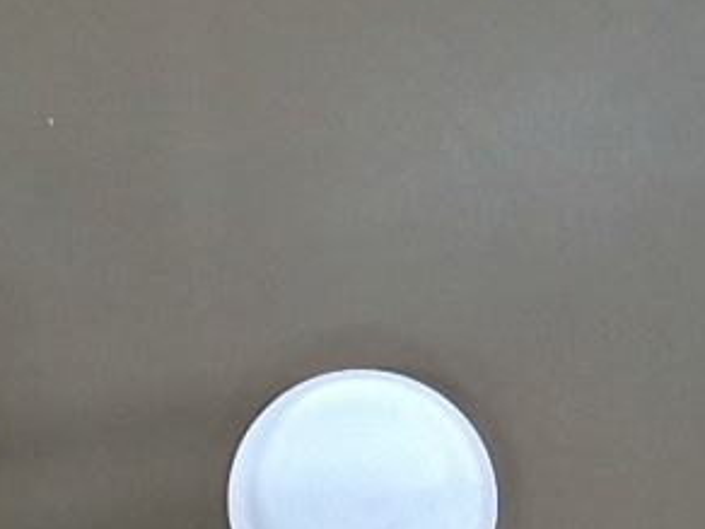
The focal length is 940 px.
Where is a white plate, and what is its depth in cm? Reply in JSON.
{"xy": [358, 467], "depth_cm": 64.8}
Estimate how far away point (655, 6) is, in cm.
62.4
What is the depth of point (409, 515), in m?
0.649
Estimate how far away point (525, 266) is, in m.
0.640
